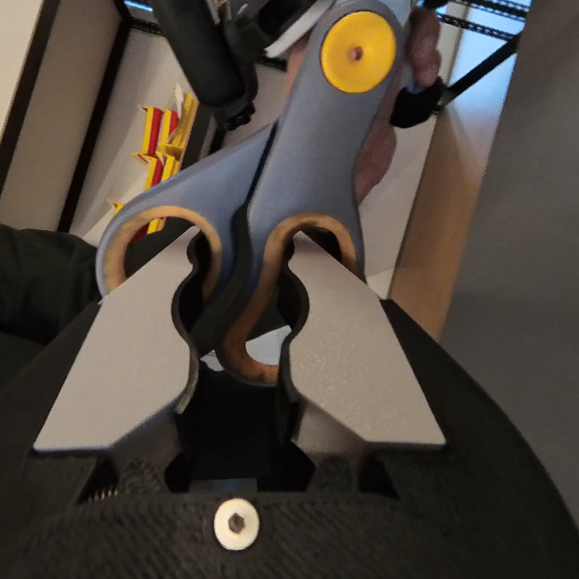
How far from point (345,447) is point (180,197)? Use cm. Round it. 8
How far from point (168,412) is the yellow pivot at (358,53)? Use cm. Round it. 10
How far from point (513,260) is point (427,188)? Use cm. Round it. 176
How far from point (309,100) is point (136,83)? Use cm. Round it. 209
Which has the larger distance to the camera, point (427,188) or the yellow pivot at (358,53)? point (427,188)
Quick one: point (136,83) nearer the lens than point (513,260)? (yes/no) no
How far does the camera sit from point (168,412)? Use cm. Round it. 7
From this vantage point, how far off is point (180,197)? Use cm. Round it. 11
